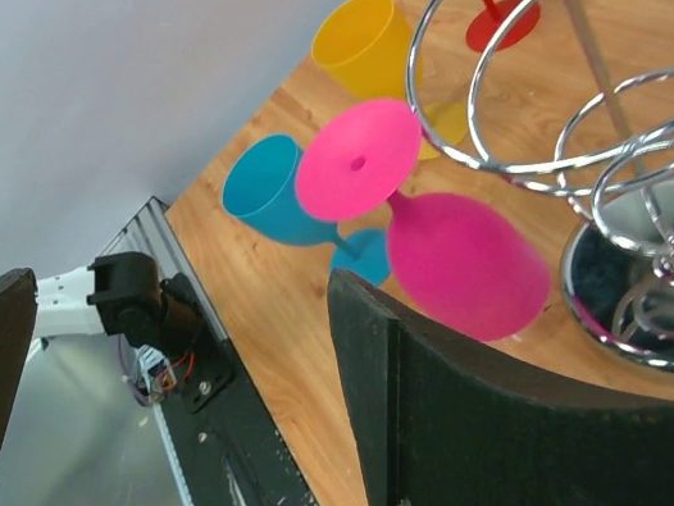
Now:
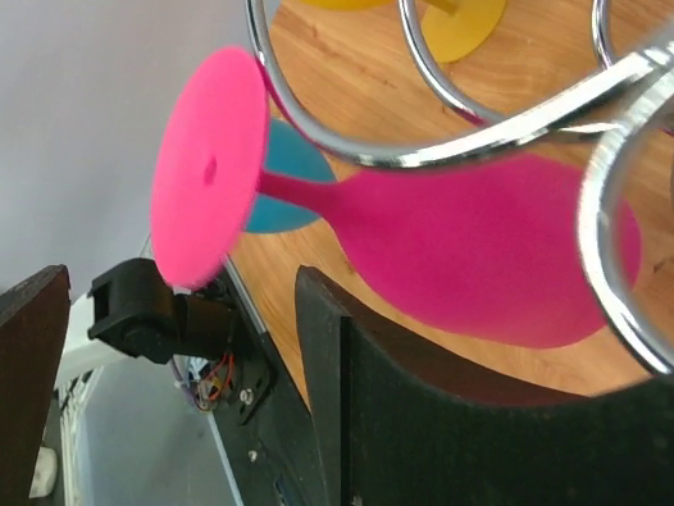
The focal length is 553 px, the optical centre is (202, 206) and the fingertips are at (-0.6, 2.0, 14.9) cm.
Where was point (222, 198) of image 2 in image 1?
[369, 178]
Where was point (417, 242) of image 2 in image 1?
[439, 248]
